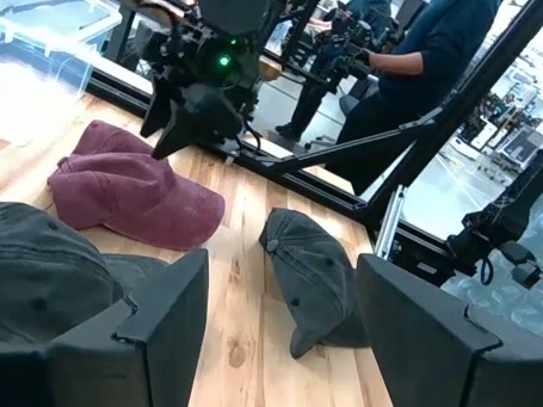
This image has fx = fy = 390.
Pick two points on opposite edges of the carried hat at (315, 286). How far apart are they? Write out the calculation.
Actual span ≈ 18.3 cm
Edge pixels: (294, 211), (332, 345)
Span in pixels = √((332 - 294)² + (345 - 211)²) = 139 px
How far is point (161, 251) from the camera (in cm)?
50.3
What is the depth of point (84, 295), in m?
0.30
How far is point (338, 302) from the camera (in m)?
0.46
